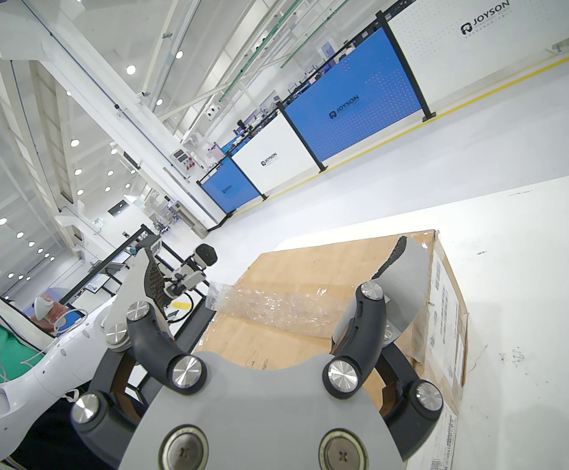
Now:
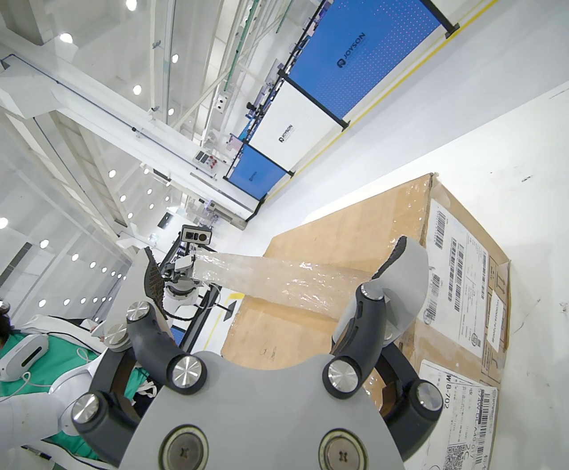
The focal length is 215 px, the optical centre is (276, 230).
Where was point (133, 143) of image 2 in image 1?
[111, 120]
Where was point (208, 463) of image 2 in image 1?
on the gripper
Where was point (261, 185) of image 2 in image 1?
[232, 199]
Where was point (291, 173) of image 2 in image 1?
[264, 197]
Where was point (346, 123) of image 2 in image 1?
[324, 167]
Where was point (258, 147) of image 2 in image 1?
[239, 164]
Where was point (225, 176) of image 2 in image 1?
[198, 181]
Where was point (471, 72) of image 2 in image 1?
[438, 155]
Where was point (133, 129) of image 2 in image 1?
[116, 106]
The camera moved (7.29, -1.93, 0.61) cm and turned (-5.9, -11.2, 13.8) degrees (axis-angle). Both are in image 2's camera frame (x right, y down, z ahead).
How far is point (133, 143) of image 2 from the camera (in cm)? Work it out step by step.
Same point in image 1: (111, 120)
Lens distortion: too large to triangulate
Depth ≈ 377.7 cm
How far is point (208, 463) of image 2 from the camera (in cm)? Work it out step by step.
Same point in image 1: it moves with the camera, so can't triangulate
Depth ≈ 4.7 cm
